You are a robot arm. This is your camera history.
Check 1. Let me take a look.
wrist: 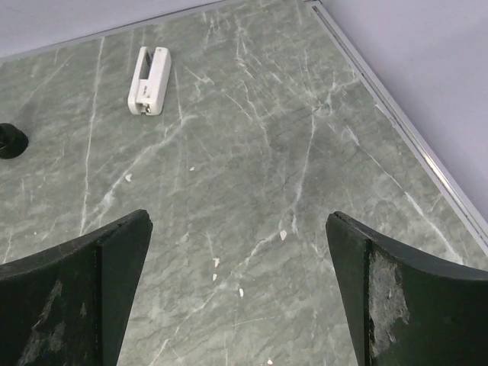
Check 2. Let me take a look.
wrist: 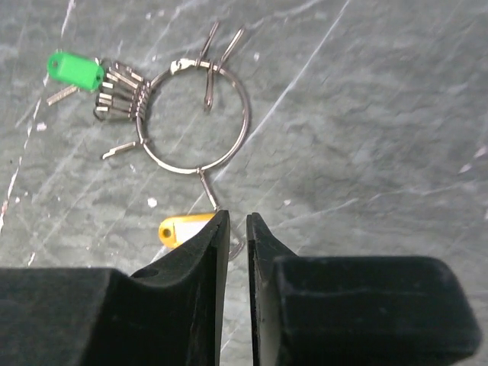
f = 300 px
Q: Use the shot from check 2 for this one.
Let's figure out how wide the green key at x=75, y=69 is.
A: 1.0 inches
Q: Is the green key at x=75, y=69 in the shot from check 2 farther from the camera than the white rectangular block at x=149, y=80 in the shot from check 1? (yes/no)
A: no
